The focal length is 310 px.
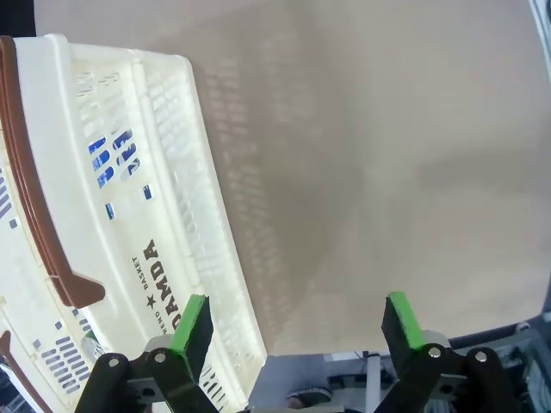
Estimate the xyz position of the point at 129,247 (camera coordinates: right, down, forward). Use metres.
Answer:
(-0.094, 0.023, 0.188)

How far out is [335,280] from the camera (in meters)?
0.321

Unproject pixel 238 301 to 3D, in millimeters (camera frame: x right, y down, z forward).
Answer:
(-39, 98, 333)

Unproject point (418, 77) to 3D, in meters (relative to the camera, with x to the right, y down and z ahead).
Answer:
(0.126, -0.118, 0.235)

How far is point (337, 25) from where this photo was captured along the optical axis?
23.6cm

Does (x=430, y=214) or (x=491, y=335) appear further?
(x=491, y=335)

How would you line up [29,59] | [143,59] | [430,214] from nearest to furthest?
1. [29,59]
2. [143,59]
3. [430,214]

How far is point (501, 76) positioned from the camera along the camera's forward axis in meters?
0.211

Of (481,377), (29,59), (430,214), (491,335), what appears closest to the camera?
(481,377)

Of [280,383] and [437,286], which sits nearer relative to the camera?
[437,286]

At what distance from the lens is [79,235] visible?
14.4cm

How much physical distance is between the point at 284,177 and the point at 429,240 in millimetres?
156

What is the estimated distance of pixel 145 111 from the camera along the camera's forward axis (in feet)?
0.682

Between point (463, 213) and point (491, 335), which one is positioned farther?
point (491, 335)

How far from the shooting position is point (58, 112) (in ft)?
0.432

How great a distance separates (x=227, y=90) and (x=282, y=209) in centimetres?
12.8

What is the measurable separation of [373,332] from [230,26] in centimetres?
35.9

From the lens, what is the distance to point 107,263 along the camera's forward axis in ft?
0.529

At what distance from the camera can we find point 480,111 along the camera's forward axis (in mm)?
229

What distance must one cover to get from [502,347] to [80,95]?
163.4cm

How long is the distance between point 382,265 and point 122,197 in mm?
246

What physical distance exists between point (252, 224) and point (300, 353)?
0.181 metres

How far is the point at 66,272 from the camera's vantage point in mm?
132
